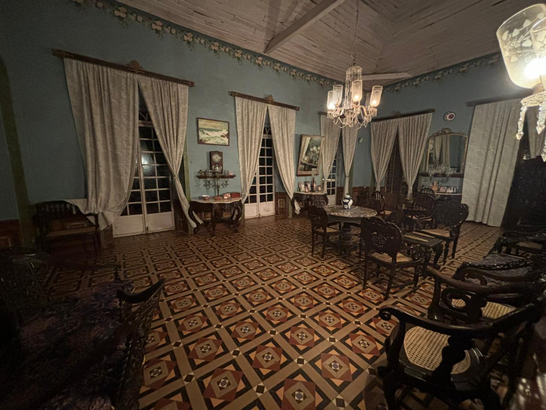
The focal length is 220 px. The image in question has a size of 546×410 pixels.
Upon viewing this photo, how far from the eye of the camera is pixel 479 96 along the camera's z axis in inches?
217

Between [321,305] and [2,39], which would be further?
[2,39]

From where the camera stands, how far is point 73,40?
3533 mm

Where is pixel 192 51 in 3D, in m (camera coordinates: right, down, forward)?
(-1.66, -3.15, 4.52)

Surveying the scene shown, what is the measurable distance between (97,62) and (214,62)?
2.11 meters

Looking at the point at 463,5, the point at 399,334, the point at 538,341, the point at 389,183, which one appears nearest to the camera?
the point at 399,334

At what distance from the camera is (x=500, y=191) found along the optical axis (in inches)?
211

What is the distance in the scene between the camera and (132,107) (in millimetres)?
4039

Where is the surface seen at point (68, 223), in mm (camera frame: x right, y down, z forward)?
(-3452, 306, 3711)

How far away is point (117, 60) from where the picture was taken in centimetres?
388

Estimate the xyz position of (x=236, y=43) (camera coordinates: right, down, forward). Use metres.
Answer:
(-0.82, -3.58, 4.89)

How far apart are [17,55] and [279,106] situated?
4713mm

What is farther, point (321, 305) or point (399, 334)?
point (321, 305)

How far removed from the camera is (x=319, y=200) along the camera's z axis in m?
4.41

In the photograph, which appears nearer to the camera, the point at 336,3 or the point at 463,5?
the point at 336,3

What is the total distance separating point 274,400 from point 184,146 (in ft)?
14.8

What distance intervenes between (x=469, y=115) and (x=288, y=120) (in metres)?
4.73

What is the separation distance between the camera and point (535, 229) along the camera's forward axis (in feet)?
11.8

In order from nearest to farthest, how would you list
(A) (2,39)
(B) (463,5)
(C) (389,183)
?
(A) (2,39) → (B) (463,5) → (C) (389,183)

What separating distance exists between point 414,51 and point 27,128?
8.10 meters

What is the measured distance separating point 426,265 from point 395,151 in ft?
19.2

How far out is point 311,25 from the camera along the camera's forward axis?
14.4 ft

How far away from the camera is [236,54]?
5020 mm
